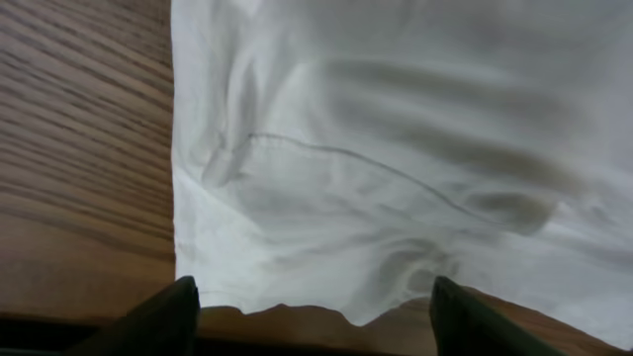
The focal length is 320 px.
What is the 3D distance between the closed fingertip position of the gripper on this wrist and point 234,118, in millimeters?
79

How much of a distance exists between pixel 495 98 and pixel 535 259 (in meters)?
0.174

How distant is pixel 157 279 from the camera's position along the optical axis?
0.692 feet

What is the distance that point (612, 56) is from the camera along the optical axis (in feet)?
0.440

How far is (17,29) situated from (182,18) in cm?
5.2

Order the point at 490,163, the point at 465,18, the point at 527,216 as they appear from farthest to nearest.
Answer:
the point at 527,216
the point at 490,163
the point at 465,18

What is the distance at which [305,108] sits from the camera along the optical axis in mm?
135

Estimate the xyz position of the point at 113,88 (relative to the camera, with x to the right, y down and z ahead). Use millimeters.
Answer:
(-77, -34, 120)

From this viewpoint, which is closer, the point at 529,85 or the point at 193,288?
the point at 193,288

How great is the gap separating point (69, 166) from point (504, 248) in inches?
10.66

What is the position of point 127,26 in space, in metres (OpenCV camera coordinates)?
(-0.063, -0.051, 0.106)

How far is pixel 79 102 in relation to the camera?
0.122 m

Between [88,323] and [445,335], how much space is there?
269 millimetres

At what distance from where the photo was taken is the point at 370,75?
128 mm

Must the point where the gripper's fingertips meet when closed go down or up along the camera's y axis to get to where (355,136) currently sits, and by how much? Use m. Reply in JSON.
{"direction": "up", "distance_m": 0.053}

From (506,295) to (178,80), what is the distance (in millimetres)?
318

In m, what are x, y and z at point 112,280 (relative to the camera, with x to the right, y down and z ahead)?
(-0.132, 0.066, 0.206)

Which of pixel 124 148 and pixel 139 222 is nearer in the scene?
pixel 124 148

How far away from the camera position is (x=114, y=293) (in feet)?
0.709

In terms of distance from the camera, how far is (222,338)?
0.287m

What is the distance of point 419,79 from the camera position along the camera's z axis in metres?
0.132

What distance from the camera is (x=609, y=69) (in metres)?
0.138

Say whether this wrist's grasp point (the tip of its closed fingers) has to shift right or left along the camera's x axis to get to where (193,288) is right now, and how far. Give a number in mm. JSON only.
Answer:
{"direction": "left", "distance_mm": 35}

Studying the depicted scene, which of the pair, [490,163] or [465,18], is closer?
[465,18]

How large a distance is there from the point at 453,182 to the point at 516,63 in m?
0.068

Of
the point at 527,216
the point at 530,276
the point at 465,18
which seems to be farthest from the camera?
the point at 530,276

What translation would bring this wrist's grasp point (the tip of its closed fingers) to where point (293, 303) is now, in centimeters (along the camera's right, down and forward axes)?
(-1.8, 6.5, 16.0)
